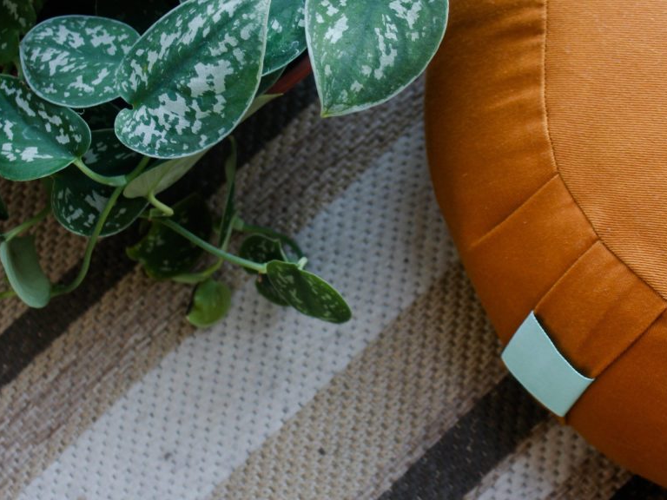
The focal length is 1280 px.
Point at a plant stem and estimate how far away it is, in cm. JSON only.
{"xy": [98, 229], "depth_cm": 61.1}
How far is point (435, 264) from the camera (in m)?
0.755
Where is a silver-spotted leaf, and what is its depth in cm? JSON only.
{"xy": [75, 59], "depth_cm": 59.0}
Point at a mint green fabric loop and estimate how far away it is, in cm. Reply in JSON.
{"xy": [543, 367], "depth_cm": 64.2}
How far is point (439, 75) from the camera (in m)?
0.667
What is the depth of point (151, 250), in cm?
70.2
